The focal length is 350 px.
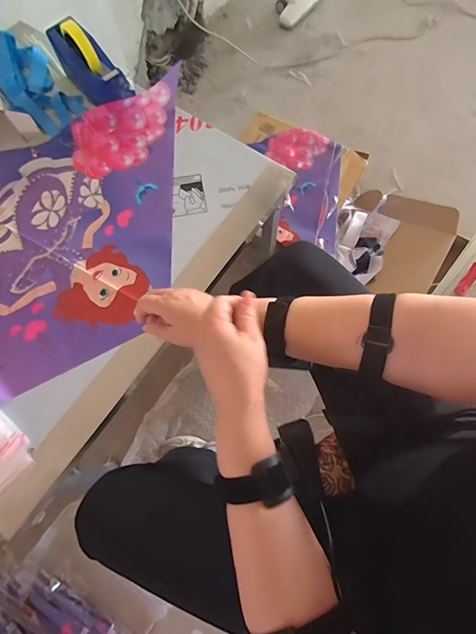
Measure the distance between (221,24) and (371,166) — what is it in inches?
32.78

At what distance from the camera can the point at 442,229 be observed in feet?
3.430

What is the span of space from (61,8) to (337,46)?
967 mm

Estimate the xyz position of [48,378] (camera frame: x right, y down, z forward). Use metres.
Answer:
(-0.317, 0.103, 0.586)

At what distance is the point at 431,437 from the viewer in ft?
1.385

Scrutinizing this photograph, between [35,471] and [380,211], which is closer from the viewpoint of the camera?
[35,471]

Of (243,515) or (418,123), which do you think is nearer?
(243,515)

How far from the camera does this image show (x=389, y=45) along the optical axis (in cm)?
129.8

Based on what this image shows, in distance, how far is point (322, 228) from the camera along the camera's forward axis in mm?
1013

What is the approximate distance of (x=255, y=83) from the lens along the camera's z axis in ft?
4.260

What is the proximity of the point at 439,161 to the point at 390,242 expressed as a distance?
432mm

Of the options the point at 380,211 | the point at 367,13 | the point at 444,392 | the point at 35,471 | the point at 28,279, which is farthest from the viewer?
the point at 367,13

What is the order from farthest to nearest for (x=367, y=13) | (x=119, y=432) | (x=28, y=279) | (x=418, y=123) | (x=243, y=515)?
(x=367, y=13) > (x=418, y=123) > (x=119, y=432) > (x=28, y=279) > (x=243, y=515)

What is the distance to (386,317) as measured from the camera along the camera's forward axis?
337 millimetres

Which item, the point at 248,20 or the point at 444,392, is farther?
the point at 248,20

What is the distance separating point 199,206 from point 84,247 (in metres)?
0.229

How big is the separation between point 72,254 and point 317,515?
23.05 inches

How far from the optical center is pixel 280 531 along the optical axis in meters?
0.278

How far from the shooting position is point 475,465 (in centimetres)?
34.1

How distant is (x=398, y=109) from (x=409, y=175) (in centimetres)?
25.1

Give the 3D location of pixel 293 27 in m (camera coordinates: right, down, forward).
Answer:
(0.215, -1.130, 1.368)

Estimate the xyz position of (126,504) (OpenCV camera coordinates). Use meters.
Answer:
(-0.169, 0.283, 0.529)

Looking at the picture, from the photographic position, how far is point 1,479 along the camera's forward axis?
521 millimetres
